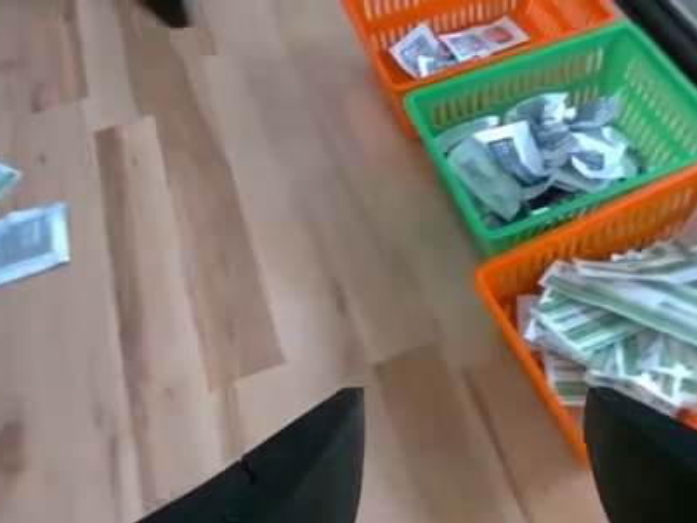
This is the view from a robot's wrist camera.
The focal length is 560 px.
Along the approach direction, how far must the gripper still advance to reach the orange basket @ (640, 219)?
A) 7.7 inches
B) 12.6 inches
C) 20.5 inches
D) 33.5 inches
A

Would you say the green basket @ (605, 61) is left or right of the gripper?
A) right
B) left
A

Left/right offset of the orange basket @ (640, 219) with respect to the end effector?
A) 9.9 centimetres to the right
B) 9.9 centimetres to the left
A

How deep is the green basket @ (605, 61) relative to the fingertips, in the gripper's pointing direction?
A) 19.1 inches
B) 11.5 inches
B

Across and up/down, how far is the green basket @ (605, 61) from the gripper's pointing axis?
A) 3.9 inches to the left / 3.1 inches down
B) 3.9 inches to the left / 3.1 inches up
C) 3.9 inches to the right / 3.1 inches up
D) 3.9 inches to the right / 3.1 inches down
C

